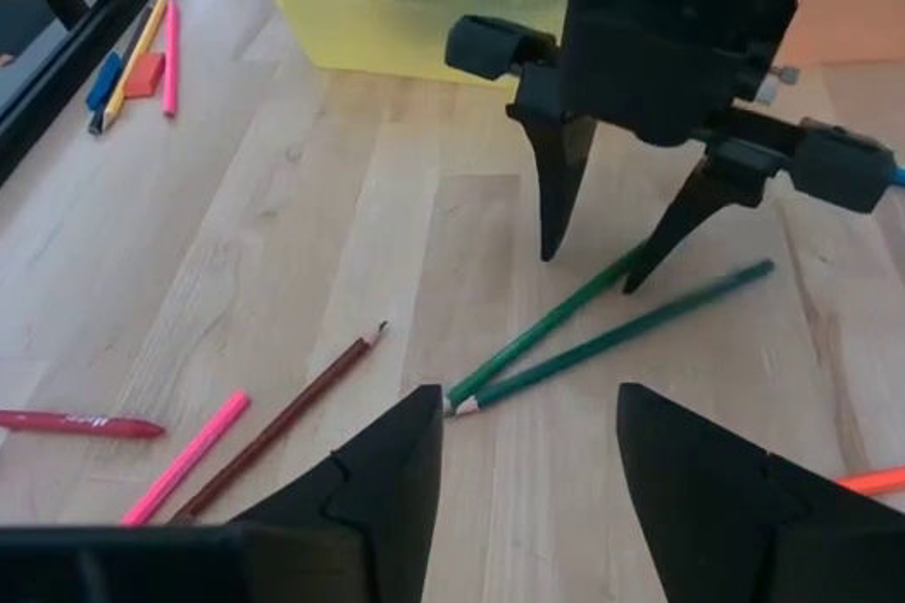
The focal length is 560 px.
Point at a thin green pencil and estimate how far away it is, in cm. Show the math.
Position in the image: (705, 295)
Endpoints: (457, 410), (773, 264)
Size in the image = sqrt((773 - 457)^2 + (410 - 264)^2) = 348 px
Physical size ≈ 17.2 cm
Distance from the camera = focal length * physical size / size in the image = 560 * 17.2 / 348 = 27.7 cm
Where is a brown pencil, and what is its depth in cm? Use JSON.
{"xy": [364, 343], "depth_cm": 26.8}
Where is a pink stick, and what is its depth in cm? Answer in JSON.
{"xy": [142, 510], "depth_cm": 23.3}
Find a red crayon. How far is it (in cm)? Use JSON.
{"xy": [23, 421], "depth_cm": 26.1}
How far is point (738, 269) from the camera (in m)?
0.276
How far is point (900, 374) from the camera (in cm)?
23.8
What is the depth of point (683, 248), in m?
0.287
